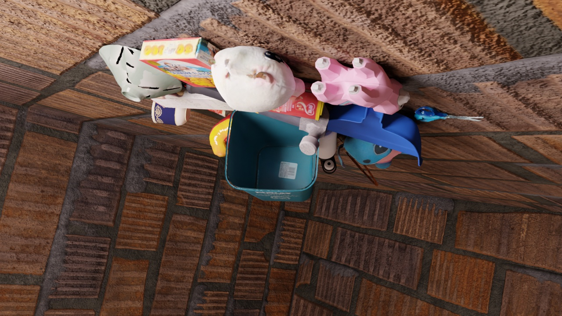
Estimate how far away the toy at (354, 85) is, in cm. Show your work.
Endpoints: (312, 83), (408, 100)
Physical span ≈ 15.4 cm
Span in pixels = √((408 - 312)² + (100 - 83)²) = 97 px
Focal length ≈ 400 px
Distance from the camera = focal length × physical span / span in pixels = 400 × 15.4 / 97 = 63.5 cm
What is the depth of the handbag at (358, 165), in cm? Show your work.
Endpoints: (337, 146), (377, 185)
Physical span ≈ 15.8 cm
Span in pixels = √((377 - 337)² + (185 - 146)²) = 56 px
Distance from the camera = focal length × physical span / span in pixels = 400 × 15.8 / 56 = 112.9 cm
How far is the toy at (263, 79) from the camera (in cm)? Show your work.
Endpoints: (213, 80), (302, 80)
Physical span ≈ 14.7 cm
Span in pixels = 302 - 213 = 89 px
Distance from the camera = focal length × physical span / span in pixels = 400 × 14.7 / 89 = 66.1 cm
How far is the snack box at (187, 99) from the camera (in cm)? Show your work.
Endpoints: (151, 99), (225, 103)
Physical span ≈ 17.8 cm
Span in pixels = √((225 - 151)² + (103 - 99)²) = 74 px
Distance from the camera = focal length × physical span / span in pixels = 400 × 17.8 / 74 = 96.2 cm
